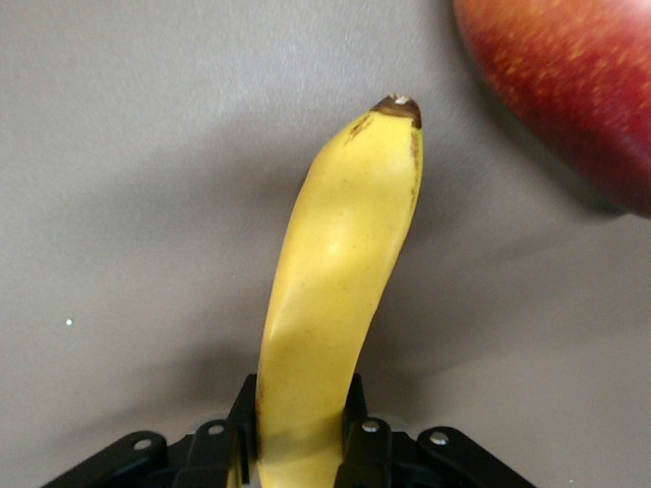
> From where this photo was taken, how far away is the mango-like fruit? Answer 'N/A' if you can't see it.
9.9 centimetres
> depth of point (312, 347)
12.0 centimetres
> So is the banana further from the camera than 6 centimetres, would you say? (Y/N)
Answer 'N/A' if you can't see it.
Y
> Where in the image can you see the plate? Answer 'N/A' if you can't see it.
N/A
